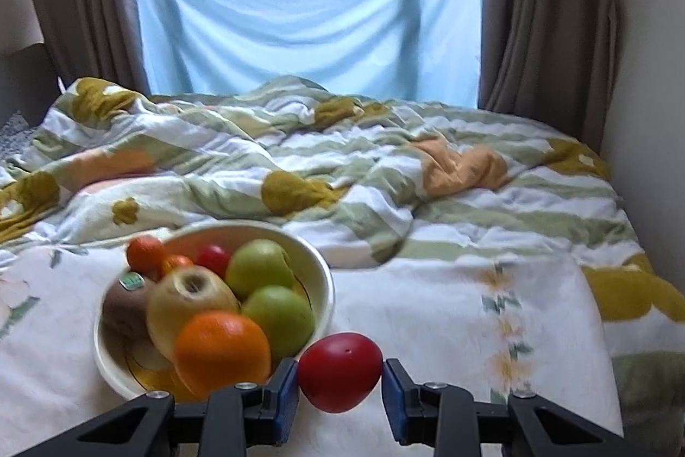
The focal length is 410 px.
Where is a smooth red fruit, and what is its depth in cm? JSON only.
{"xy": [339, 370], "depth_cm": 13.4}
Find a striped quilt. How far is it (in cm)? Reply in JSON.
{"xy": [115, 162], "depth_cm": 83.9}
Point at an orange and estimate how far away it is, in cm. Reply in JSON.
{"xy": [221, 349], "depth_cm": 21.3}
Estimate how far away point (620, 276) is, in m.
0.46
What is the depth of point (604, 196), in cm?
72.1
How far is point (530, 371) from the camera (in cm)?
27.2
